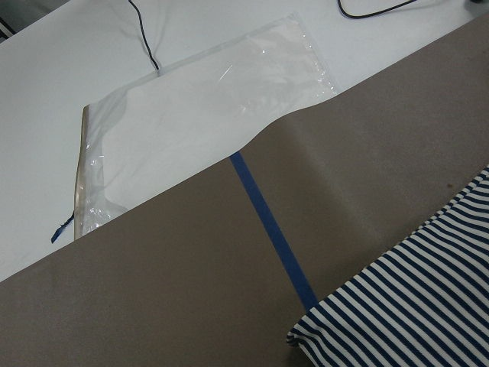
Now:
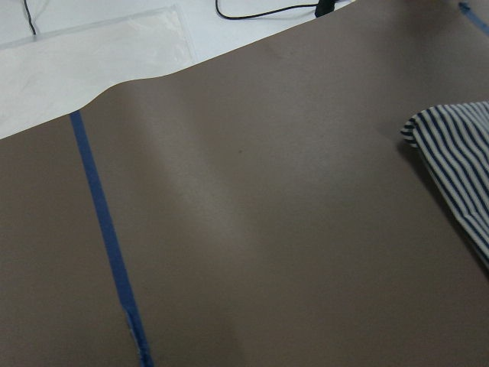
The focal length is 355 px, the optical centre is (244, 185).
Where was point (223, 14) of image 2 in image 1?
[349, 13]
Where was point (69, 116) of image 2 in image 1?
[229, 158]
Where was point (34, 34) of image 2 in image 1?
[156, 68]
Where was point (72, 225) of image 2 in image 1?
[264, 287]
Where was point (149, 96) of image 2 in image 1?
[315, 128]
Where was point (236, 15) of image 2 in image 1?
[364, 13]
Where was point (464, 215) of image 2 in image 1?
out of view
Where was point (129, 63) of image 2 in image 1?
[257, 85]
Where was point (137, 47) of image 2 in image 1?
[262, 66]
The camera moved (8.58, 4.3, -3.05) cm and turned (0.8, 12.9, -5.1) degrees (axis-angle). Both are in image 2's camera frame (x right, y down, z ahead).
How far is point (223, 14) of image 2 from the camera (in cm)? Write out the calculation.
Match in image 1: (349, 13)
Lens distortion: small
Corrected for the turn = (349, 13) rotated by (-0.8, -12.9, 5.1) degrees = (280, 32)
Shift in x = 280 − 223 = 57 px
Pixels from centre = 280 − 244 = 36 px
Depth = (focal length × move right − pixels from centre × move ahead) ÷ shift = (355 × 8.58 − 36 × (-3.05)) ÷ 57 = (3045.9 − (-109.8)) ÷ 57 = 3155.7 ÷ 57 = 55.4 cm
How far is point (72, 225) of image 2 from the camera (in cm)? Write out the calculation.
Match in image 1: (264, 287)
Lens distortion: small
Corrected for the turn = (264, 287) rotated by (-0.8, -12.9, 5.1) degrees = (174, 292)
Shift in x = 174 − 72 = 102 px
Pixels from centre = 174 − 244 = -70 px
Depth = (focal length × move right − pixels from centre × move ahead) ÷ shift = (355 × 8.58 − (-70) × (-3.05)) ÷ 102 = (3045.9 − 213.5) ÷ 102 = 2832.4 ÷ 102 = 27.8 cm
